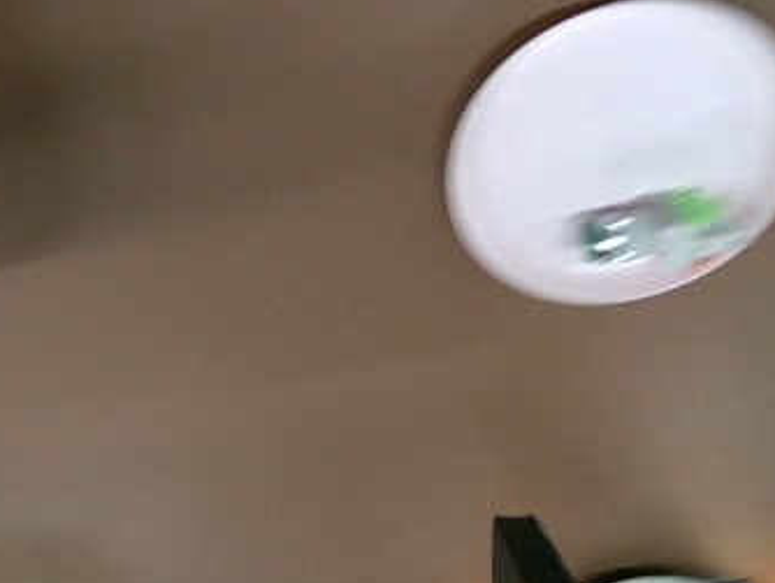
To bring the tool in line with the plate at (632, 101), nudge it right.
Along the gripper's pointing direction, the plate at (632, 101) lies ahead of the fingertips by 0.319 m.
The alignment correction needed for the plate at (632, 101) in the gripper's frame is 0.196 m to the right and 0.080 m up.
